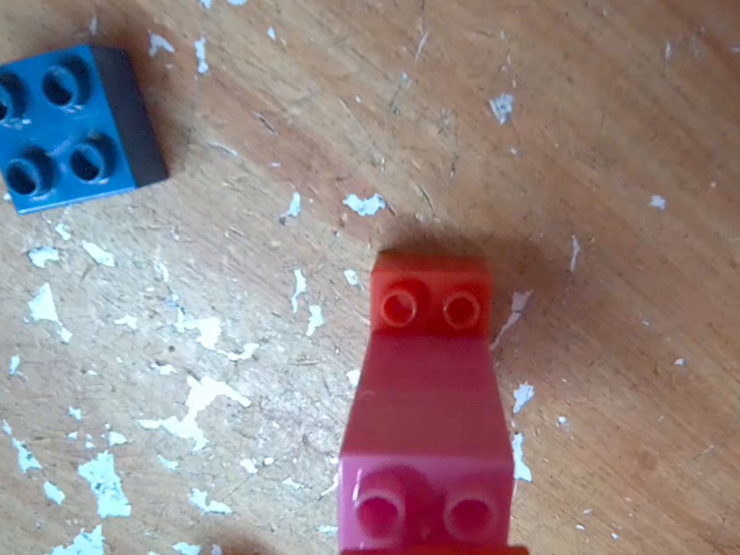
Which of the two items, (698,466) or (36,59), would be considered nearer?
(36,59)

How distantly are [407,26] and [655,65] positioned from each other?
6.6 centimetres

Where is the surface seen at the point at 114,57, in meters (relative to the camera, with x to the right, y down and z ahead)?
(-0.062, -0.050, 0.163)

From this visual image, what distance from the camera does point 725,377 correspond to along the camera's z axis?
0.564 feet

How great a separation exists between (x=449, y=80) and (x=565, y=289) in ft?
0.209

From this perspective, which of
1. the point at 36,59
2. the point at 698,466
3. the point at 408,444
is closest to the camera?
the point at 408,444

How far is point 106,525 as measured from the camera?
0.677ft

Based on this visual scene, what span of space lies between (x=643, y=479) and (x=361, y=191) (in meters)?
0.125

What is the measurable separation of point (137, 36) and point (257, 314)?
0.243 feet

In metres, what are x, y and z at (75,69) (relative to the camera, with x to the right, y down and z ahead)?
(-0.066, -0.043, 0.151)

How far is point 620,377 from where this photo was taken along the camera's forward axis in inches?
6.90

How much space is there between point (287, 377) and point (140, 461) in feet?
0.187

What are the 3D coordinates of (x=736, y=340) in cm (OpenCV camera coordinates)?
(11.2, 1.8, 16.9)

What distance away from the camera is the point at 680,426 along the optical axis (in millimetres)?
177

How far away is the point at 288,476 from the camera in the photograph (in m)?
0.195

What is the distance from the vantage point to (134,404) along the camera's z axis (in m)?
0.194

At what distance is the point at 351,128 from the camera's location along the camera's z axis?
0.168 metres

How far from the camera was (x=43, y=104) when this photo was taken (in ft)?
0.509

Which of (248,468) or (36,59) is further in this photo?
(248,468)

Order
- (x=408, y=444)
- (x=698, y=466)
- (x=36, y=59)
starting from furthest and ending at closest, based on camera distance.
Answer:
(x=698, y=466)
(x=36, y=59)
(x=408, y=444)

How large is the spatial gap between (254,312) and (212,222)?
2.6 centimetres

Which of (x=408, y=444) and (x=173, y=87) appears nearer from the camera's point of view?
(x=408, y=444)

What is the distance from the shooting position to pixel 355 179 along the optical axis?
6.71 inches
